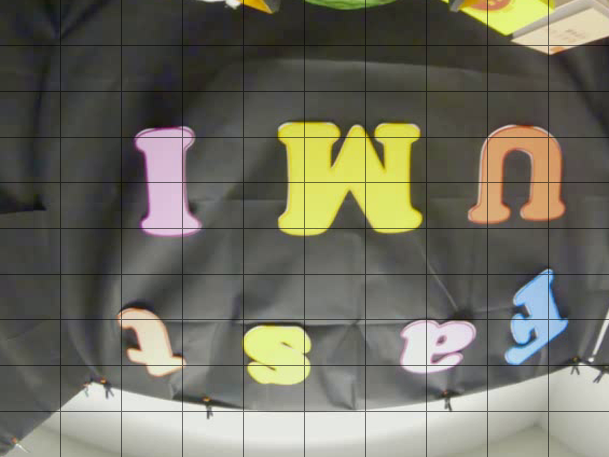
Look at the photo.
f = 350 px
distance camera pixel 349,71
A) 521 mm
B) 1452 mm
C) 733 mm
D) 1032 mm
C
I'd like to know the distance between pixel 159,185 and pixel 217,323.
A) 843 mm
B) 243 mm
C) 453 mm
C
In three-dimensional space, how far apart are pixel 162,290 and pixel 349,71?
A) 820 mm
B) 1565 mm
A
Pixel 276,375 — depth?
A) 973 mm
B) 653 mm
A
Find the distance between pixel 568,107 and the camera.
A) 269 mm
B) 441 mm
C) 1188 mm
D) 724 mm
D
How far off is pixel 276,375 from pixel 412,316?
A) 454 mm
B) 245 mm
A
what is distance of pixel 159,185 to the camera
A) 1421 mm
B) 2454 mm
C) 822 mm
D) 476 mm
C
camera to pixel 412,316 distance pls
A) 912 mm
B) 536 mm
A
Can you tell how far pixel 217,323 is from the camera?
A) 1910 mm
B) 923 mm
B
